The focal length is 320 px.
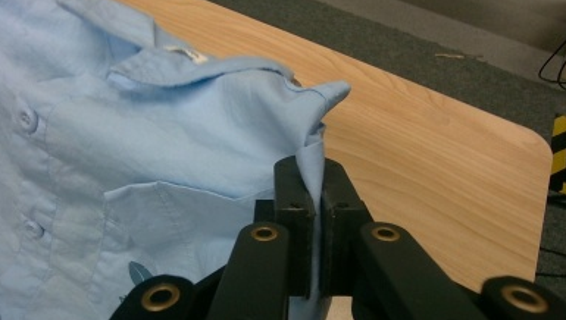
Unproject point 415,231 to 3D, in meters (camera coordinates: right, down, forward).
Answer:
(0.102, 0.055, 0.246)

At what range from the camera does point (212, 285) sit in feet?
0.205

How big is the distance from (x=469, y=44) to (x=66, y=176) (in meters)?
1.464

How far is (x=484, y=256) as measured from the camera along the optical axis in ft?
0.781

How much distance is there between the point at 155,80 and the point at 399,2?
150.1cm

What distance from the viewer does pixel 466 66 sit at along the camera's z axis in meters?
1.199

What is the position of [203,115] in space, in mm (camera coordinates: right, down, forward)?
(-38, -22, 154)

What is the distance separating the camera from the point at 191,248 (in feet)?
0.475

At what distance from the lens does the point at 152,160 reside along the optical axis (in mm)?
147

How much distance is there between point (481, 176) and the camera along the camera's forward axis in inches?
10.78

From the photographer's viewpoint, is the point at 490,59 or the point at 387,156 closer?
the point at 387,156

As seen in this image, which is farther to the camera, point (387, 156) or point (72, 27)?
point (387, 156)

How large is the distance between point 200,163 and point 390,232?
0.304ft

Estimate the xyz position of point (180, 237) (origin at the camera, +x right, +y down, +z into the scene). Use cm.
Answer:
(-4.8, 3.6, 14.7)

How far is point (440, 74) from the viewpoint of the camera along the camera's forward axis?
1177 mm

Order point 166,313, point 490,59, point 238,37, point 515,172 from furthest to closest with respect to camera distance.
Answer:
point 490,59 > point 238,37 > point 515,172 > point 166,313

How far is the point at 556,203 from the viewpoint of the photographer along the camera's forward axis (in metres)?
0.952

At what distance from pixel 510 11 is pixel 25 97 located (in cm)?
176.6

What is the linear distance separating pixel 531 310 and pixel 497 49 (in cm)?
151.4

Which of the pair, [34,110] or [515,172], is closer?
[34,110]

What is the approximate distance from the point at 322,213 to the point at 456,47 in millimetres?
1423

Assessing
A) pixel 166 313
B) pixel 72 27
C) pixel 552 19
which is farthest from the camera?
pixel 552 19

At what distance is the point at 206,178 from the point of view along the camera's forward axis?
0.136 meters
